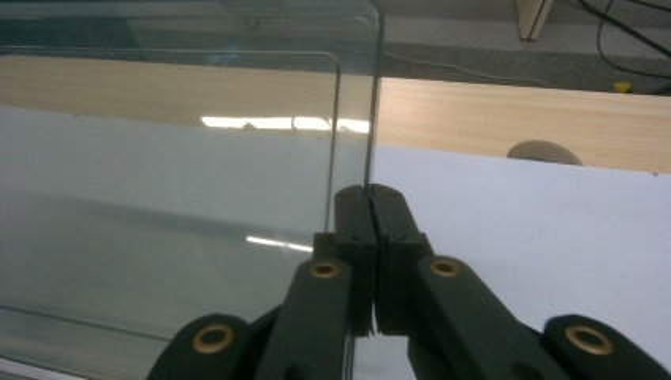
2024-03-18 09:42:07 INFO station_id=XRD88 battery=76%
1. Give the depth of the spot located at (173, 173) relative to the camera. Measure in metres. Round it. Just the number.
0.23
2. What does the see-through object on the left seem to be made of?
It seems to be made of clear plastic or glass.
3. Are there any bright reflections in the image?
Yes, bright streaks of light are reflected on the clear surface on the left.
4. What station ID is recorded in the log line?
The station ID is XRD88.
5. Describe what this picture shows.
A dark two-fingered gripper is held at the edge of a large transparent object with rounded corners, above a wooden surface partly covered by a white sheet, with a grey floor and some cables beyond.
